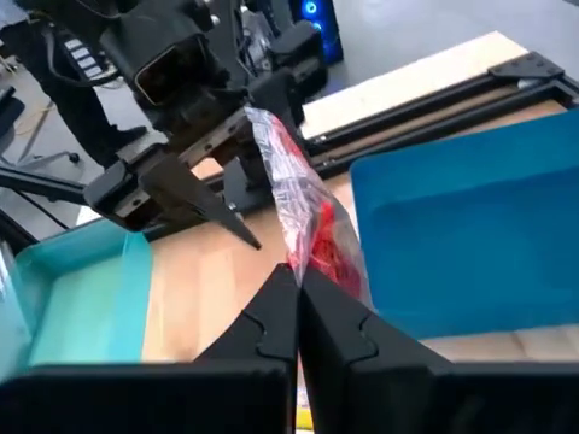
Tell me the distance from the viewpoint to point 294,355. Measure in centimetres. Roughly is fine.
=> about 6 cm
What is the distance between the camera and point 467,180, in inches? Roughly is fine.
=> about 17 in
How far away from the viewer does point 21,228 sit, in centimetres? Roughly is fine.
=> about 51 cm
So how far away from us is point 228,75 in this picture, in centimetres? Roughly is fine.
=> about 25 cm
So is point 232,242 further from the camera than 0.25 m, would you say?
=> yep
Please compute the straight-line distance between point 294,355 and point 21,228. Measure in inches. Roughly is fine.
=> about 23 in
